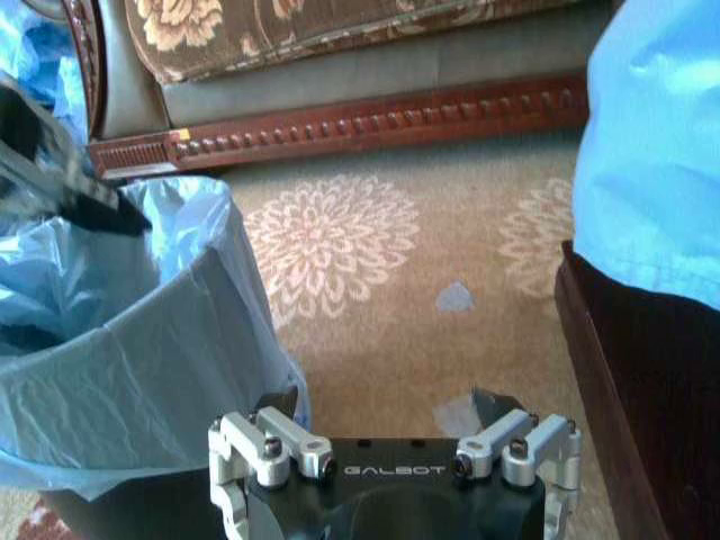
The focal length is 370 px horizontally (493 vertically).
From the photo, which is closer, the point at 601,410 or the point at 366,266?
the point at 601,410

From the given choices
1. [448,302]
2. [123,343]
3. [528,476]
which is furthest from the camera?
[448,302]

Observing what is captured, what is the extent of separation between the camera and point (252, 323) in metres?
0.30

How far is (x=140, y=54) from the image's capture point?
78.8cm

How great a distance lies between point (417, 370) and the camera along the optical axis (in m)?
0.52

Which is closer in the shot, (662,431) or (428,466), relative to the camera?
(428,466)

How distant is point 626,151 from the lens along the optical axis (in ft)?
0.44

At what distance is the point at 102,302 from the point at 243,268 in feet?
0.57

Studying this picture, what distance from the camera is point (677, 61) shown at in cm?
11.0

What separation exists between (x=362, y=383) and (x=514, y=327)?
9.08 inches

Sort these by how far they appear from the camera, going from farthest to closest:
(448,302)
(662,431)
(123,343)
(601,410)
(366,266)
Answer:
(366,266), (448,302), (601,410), (662,431), (123,343)

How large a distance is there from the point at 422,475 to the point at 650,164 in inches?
4.57

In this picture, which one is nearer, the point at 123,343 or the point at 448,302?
the point at 123,343

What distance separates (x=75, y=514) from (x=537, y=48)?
864 mm

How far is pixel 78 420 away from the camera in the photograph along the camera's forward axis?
0.23 m

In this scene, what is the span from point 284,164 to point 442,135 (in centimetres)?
50.1

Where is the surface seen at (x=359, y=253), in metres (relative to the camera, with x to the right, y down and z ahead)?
(-0.008, -0.033, 0.728)

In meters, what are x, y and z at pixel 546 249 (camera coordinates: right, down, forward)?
(0.321, -0.035, 0.640)

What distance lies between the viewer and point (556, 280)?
55.6cm

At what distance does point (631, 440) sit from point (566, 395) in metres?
0.13

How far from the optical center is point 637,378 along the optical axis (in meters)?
0.35

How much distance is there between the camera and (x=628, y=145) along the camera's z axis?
5.23 inches

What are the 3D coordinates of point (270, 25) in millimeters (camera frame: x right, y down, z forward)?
(-179, -363, 704)
